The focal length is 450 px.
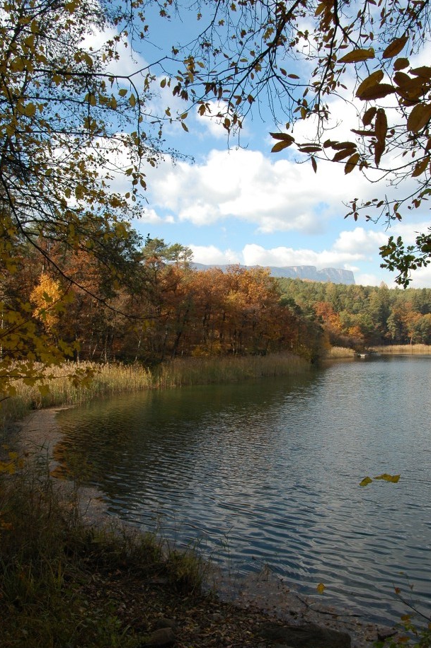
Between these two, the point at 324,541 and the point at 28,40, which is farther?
the point at 324,541

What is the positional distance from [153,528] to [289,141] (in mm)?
6411

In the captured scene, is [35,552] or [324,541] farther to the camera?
[324,541]

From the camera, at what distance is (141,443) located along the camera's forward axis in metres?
12.5

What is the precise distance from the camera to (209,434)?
1378 cm

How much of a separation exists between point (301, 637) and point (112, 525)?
116 inches

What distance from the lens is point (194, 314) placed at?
3274 cm

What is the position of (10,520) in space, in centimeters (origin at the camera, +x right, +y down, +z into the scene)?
(-218, 209, 473)

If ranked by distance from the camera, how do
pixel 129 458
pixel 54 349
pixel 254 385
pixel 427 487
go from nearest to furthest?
1. pixel 54 349
2. pixel 427 487
3. pixel 129 458
4. pixel 254 385

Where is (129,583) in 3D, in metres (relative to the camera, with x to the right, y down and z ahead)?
(-0.88, 2.65, 4.51)

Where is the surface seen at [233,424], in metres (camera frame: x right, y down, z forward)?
(0.63, 3.47, 15.35)

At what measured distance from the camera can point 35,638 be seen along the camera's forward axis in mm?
2901

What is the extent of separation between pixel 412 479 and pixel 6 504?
807 centimetres

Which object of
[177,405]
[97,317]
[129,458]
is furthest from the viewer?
[177,405]

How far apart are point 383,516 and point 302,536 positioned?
1754 millimetres

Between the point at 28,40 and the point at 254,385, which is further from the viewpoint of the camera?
the point at 254,385

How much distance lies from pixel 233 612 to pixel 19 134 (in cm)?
492

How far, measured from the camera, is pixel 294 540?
6.54 metres

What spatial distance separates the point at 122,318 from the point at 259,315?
19934 mm

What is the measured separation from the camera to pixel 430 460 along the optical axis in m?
11.0

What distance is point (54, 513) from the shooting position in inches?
209

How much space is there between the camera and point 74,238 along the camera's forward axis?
14.2 feet

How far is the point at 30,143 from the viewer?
14.8 ft
